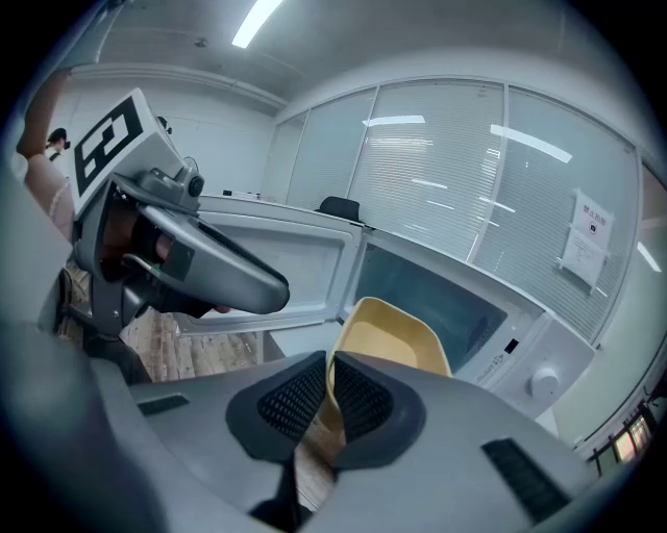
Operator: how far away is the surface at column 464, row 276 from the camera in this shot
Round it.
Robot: 0.19 metres
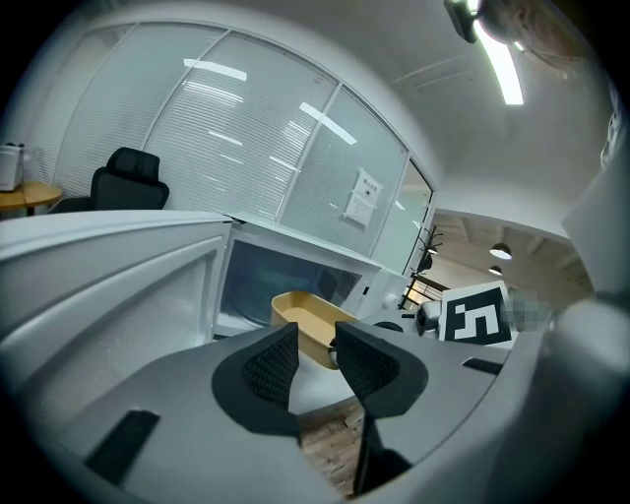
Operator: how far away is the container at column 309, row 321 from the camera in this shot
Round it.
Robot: 0.29 metres
